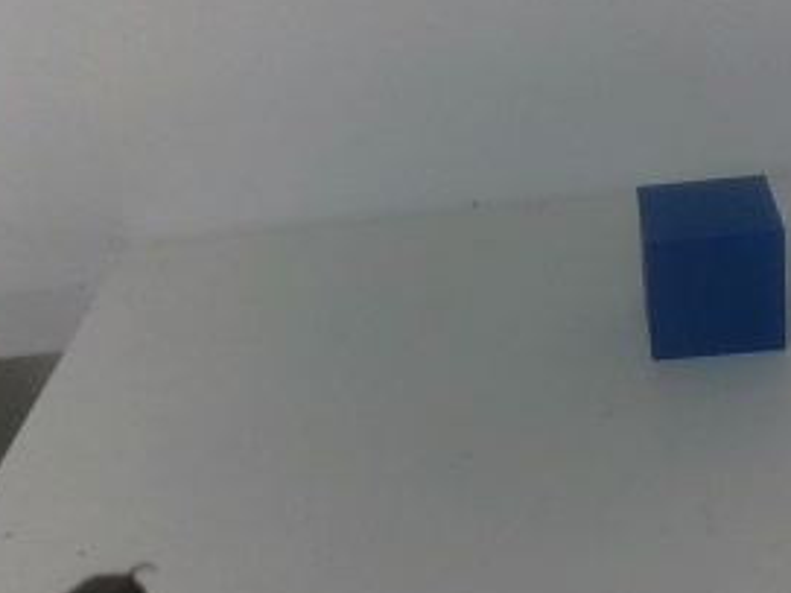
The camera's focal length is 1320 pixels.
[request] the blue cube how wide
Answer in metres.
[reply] It measures about 0.051 meters.
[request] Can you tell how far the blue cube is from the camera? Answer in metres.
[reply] About 0.494 meters.
